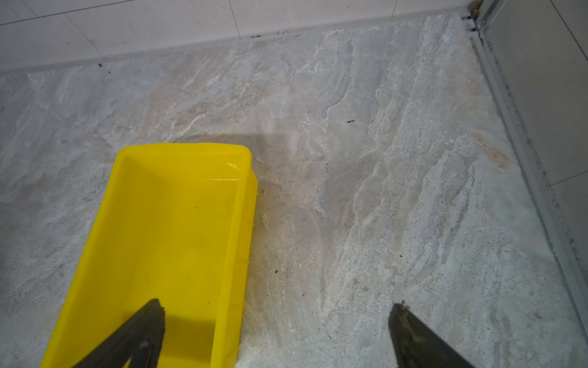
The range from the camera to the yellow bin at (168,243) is 291 millimetres.
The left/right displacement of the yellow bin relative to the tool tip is 162 millimetres left.
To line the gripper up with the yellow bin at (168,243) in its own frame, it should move 162 millimetres left and 102 millimetres down.
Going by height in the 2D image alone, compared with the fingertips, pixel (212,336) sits lower.
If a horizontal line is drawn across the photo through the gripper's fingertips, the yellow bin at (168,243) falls above it.
